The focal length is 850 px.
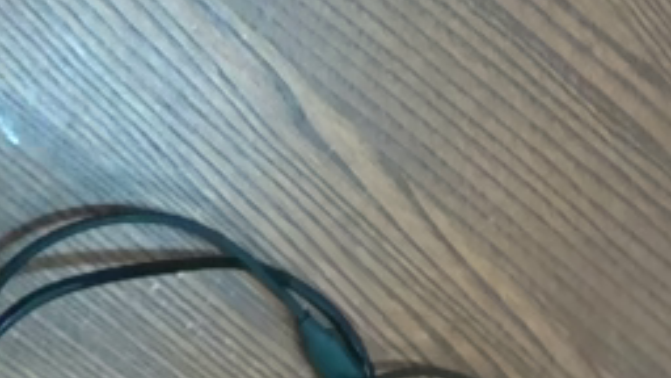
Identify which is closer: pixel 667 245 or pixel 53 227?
pixel 53 227

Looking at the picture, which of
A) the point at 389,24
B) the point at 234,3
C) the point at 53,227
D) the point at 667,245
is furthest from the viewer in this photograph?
the point at 667,245

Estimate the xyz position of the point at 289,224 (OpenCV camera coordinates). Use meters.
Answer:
(-0.018, 0.013, 0.324)

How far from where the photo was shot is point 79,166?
28.1 cm

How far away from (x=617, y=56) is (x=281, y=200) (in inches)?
6.81

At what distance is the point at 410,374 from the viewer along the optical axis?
1.178 feet

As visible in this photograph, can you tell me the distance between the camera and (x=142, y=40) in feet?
0.944

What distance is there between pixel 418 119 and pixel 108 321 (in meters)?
0.145

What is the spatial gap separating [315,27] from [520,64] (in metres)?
0.098

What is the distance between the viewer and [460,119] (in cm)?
35.8

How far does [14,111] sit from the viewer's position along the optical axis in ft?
0.881

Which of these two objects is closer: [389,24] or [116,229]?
[116,229]

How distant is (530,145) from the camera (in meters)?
0.378

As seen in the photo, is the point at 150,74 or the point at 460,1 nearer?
the point at 150,74

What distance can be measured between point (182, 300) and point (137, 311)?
17 millimetres

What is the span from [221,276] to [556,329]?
0.167 m

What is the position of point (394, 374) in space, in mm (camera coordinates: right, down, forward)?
(23, 76, 355)

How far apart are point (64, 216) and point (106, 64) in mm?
54

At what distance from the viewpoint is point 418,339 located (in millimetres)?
360

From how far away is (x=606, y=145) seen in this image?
0.400 meters

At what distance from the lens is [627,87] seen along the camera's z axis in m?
0.402

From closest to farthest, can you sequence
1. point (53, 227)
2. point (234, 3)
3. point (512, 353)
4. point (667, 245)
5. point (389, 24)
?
point (53, 227) < point (234, 3) < point (389, 24) < point (512, 353) < point (667, 245)

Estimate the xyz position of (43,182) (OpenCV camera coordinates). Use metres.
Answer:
(-0.098, -0.002, 0.276)
